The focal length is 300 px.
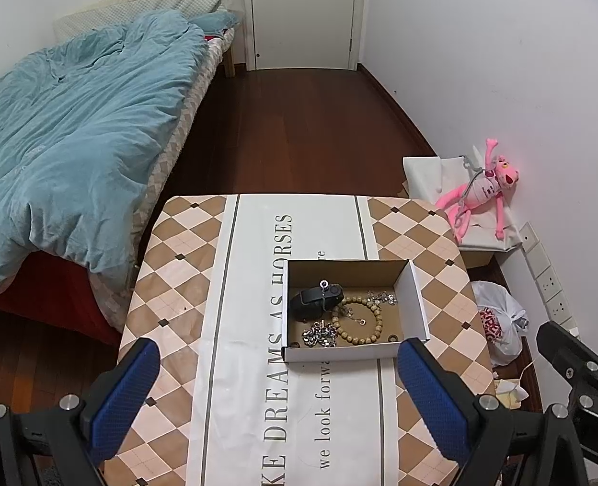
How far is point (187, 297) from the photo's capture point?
424 mm

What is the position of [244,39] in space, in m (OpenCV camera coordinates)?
(-0.396, -1.634, 1.912)

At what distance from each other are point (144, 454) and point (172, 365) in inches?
5.45

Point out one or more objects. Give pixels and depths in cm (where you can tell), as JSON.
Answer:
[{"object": "blue duvet", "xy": [44, 155], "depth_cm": 38.3}, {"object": "silver chain", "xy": [320, 334]}, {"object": "table", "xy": [226, 361], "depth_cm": 36.9}, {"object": "shallow cardboard box", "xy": [414, 294], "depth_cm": 37.4}, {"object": "wooden bead bracelet", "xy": [373, 334]}]

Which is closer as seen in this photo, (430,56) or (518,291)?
(518,291)

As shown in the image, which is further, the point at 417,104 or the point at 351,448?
the point at 417,104

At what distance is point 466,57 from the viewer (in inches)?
35.43

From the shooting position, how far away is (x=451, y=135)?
3.842 ft

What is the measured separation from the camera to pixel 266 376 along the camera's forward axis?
360 millimetres

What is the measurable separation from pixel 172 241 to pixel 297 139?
3.788ft

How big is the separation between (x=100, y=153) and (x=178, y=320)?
332 mm

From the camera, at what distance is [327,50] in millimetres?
2064

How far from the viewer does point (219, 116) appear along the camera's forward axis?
64.46 inches

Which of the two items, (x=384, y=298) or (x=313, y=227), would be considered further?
(x=313, y=227)

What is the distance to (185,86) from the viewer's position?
0.792 m

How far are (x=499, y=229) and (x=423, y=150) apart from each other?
2.486 ft

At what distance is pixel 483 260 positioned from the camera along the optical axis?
91.3 centimetres

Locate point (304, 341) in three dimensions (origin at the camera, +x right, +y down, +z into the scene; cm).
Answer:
(0.9, 13.5, 39.0)
